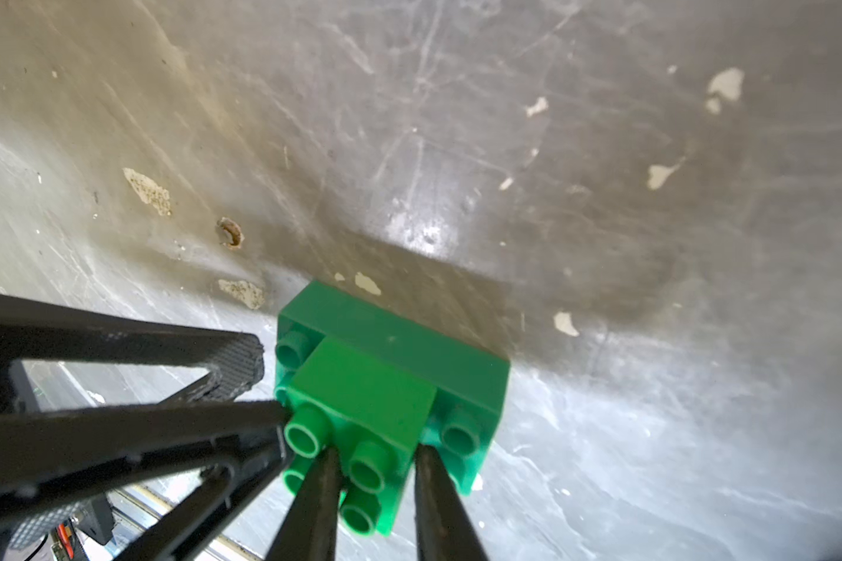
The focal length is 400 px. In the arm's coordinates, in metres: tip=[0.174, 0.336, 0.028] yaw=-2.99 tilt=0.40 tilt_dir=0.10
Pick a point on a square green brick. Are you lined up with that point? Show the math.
Square green brick: pixel (365, 392)
Where the gripper would land: (371, 468)
Error right in the picture ≈ -0.003 m
Error up in the picture ≈ 0.020 m
Picture right, in the arm's axes = (cos(yaw), sin(yaw)) = (cos(-2.99), sin(-2.99)) = (-0.989, -0.151)
Picture up, in the arm's axes = (-sin(yaw), cos(yaw)) = (0.151, -0.989)
Move = error right * picture right + error up * picture up = -0.003 * (-0.989, -0.151) + 0.020 * (0.151, -0.989) = (0.006, -0.019) m
New position = tip + move = (0.174, 0.336) + (0.006, -0.019) = (0.180, 0.317) m
Distance to move = sqrt(0.006^2 + (-0.019)^2) = 0.01992 m
Lined up (within 0.02 m)? 0.01992 < 0.02, so yes
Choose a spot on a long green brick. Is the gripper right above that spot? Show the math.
Long green brick: pixel (396, 339)
Where the gripper would land: (371, 468)
Error right in the picture ≈ 0.000 m
Error up in the picture ≈ 0.023 m
Picture right, in the arm's axes = (cos(yaw), sin(yaw)) = (cos(-2.99), sin(-2.99)) = (-0.989, -0.151)
Picture up, in the arm's axes = (-sin(yaw), cos(yaw)) = (0.151, -0.989)
Move = error right * picture right + error up * picture up = 0.000 * (-0.989, -0.151) + 0.023 * (0.151, -0.989) = (0.003, -0.023) m
New position = tip + move = (0.174, 0.336) + (0.003, -0.023) = (0.177, 0.313) m
Distance to move = sqrt(0.003^2 + (-0.023)^2) = 0.023 m
Lined up (within 0.02 m)? 0.023 >= 0.02, so no
